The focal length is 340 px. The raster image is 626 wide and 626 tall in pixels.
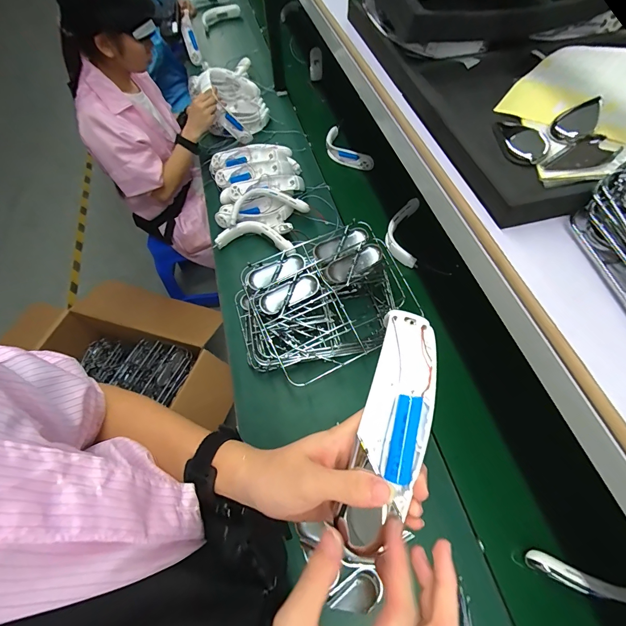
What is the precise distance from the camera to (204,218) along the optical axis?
1186mm

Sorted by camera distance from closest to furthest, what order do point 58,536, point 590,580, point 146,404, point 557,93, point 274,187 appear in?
point 58,536
point 146,404
point 557,93
point 590,580
point 274,187

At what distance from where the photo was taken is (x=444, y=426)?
805mm

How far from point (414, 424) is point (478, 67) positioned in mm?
541

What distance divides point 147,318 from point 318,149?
0.914 meters

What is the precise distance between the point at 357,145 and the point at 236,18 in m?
1.248

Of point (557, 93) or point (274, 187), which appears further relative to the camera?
point (274, 187)

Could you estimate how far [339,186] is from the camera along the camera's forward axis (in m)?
1.181

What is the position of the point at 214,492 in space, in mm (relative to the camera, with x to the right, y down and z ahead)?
(-87, 159, 301)

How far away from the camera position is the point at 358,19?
2.060 ft

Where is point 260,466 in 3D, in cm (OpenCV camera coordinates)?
(-4.2, 12.3, 27.2)

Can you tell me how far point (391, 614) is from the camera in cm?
20.8

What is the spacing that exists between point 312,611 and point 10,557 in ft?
0.566

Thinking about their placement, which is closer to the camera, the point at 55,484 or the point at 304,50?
the point at 55,484

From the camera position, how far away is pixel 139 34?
809 millimetres

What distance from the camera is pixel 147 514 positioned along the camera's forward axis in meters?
0.233

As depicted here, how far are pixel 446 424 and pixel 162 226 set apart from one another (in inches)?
43.23

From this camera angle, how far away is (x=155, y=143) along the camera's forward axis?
1.014 m

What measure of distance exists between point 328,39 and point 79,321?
4.473 ft

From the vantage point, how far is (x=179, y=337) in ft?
4.236

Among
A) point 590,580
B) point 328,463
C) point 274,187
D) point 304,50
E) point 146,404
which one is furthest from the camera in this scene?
point 304,50

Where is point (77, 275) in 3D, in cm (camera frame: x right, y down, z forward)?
(-143.0, -22.8, 204.6)

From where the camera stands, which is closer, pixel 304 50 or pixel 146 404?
pixel 146 404
